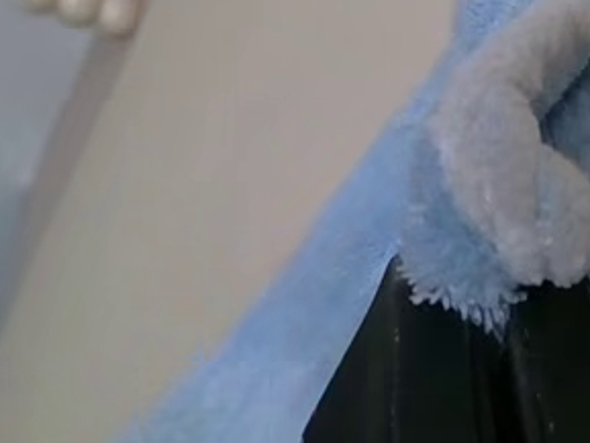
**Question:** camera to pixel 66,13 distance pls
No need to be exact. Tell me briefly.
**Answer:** In camera coordinates, pixel 66,13 has a depth of 60 centimeters.

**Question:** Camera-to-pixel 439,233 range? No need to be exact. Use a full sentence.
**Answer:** The estimated depth of pixel 439,233 from the camera is 7 centimeters.

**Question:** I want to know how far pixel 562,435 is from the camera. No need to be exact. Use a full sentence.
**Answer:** From where the picture was taken, pixel 562,435 is about 6 centimeters away.

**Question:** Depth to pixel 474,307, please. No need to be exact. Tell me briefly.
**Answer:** The distance between the lens and pixel 474,307 is 7 centimeters.

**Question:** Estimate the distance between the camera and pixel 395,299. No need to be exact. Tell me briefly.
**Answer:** The camera is separated from pixel 395,299 by 7 centimeters.

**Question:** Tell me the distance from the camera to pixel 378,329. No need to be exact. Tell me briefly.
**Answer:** The image puts pixel 378,329 at a depth of 7 centimeters.

